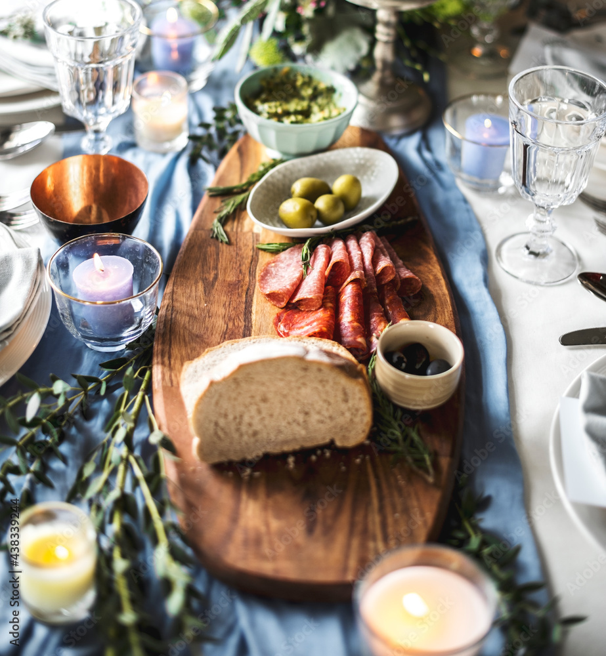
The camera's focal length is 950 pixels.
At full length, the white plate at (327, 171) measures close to 13.9 centimetres.
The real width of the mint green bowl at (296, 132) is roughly 10.2 centimetres.
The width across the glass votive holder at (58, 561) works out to 4.5 centimetres.
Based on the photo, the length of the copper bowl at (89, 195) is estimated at 9.8 centimetres.
